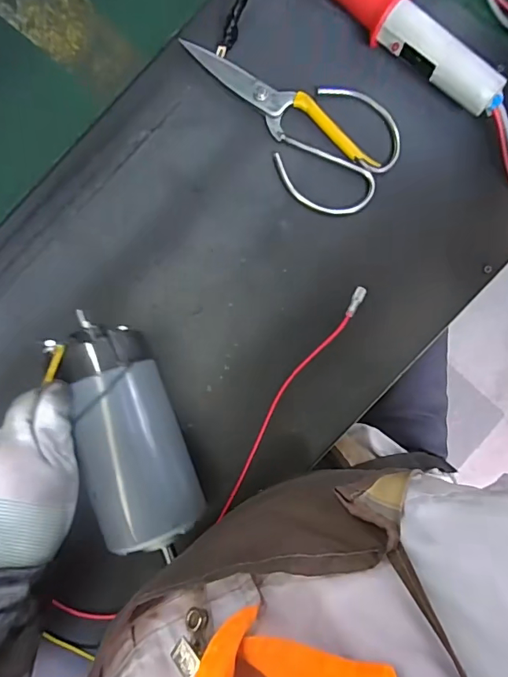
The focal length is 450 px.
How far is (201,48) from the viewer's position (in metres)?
0.40

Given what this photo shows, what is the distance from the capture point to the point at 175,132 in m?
0.40

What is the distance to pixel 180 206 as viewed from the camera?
0.40 m

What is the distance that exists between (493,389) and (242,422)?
0.95 metres

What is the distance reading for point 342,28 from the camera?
39.8 centimetres

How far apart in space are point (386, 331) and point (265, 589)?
0.24 m

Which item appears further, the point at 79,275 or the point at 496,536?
the point at 79,275

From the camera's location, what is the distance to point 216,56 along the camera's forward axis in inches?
15.70

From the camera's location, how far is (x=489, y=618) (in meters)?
0.16

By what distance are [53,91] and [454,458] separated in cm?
112.6

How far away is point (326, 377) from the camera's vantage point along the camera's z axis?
15.53 inches

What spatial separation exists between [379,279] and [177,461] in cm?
22.8

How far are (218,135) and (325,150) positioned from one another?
0.303ft

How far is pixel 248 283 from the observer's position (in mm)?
398

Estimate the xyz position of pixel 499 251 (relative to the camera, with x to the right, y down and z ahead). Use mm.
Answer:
(212, -75, 403)

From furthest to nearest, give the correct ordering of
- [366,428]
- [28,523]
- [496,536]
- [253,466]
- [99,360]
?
[366,428] > [253,466] > [99,360] > [28,523] > [496,536]

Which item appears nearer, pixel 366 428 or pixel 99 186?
pixel 99 186

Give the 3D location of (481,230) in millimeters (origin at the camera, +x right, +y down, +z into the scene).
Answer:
(193, -91, 396)

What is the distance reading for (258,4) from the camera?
40.2cm

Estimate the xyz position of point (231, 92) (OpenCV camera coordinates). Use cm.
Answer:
(-1.9, -20.7, 39.7)

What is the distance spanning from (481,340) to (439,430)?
0.70 m

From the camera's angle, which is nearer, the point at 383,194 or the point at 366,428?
the point at 383,194

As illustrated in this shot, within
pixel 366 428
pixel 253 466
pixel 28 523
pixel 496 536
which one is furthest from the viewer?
pixel 366 428
